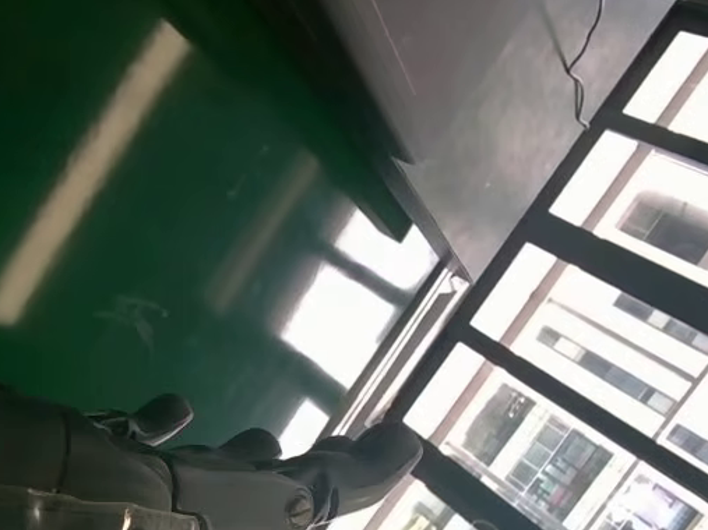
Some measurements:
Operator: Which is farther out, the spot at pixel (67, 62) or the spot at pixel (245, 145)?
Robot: Probably the spot at pixel (245, 145).
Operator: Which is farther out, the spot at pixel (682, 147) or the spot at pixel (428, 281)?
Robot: Probably the spot at pixel (682, 147).
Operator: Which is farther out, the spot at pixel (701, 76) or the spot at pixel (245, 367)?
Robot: Probably the spot at pixel (701, 76).
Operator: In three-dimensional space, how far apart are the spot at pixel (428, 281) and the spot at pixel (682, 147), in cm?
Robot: Around 184.6 cm, point to point.
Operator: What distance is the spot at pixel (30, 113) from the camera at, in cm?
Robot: Somewhere near 22.4 cm.
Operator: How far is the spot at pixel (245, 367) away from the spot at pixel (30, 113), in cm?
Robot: Roughly 26.3 cm.
